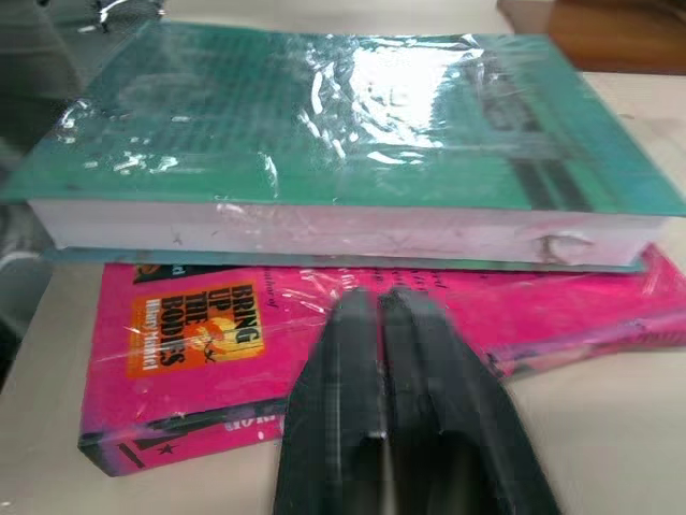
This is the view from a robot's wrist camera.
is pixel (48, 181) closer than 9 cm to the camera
No
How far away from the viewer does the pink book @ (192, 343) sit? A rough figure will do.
~13 cm
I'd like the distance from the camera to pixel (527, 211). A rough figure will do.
~14 cm
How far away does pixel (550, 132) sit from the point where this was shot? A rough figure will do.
~18 cm
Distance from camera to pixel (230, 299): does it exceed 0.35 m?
No
